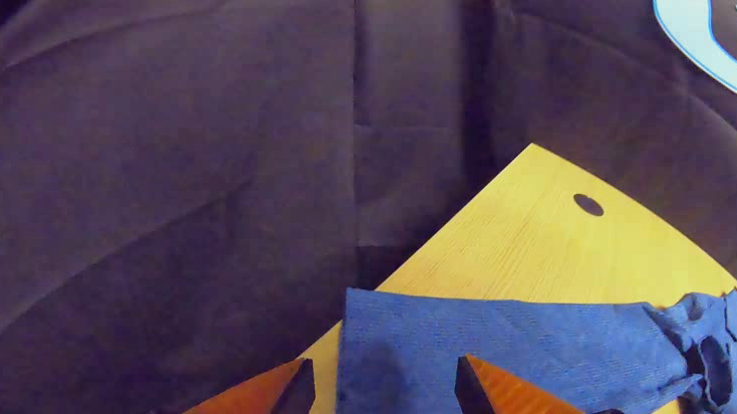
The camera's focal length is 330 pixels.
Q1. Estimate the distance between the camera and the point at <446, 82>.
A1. around 0.51 m

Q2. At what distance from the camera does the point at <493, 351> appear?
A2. around 0.20 m

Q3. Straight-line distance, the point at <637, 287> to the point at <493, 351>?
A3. around 0.24 m

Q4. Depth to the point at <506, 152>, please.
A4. around 0.55 m

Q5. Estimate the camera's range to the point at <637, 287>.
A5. around 0.27 m

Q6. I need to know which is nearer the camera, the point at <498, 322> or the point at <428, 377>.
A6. the point at <428, 377>

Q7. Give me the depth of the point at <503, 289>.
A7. around 0.25 m

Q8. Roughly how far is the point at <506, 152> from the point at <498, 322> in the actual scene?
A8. around 0.42 m

